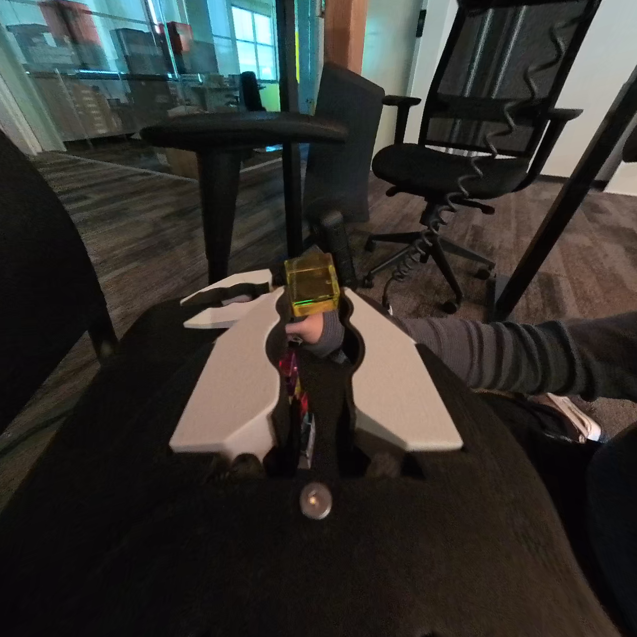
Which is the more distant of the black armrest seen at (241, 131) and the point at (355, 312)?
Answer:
black armrest seen at (241, 131)
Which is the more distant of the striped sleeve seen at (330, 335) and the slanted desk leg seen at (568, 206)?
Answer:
slanted desk leg
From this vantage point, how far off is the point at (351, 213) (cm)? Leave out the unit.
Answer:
186.7
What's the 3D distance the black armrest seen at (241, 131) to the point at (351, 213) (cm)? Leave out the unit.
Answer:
168.4
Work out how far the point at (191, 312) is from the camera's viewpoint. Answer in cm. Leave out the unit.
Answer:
41.9
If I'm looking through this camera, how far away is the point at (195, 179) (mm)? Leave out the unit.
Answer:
2651
